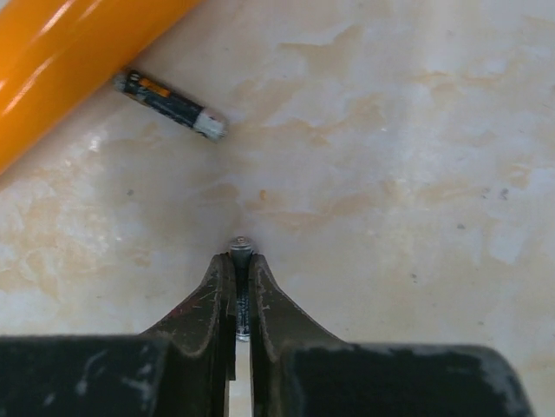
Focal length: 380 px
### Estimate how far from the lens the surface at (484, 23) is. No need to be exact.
around 13 cm

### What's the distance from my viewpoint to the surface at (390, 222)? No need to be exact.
around 15 cm

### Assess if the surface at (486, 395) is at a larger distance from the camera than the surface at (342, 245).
nope

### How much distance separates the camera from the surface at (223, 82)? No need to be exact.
around 14 cm

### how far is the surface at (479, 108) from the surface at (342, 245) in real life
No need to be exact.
around 7 cm

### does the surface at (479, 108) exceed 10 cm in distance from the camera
yep

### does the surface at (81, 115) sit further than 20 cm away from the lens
nope

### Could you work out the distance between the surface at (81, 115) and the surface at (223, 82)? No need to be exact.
around 6 cm

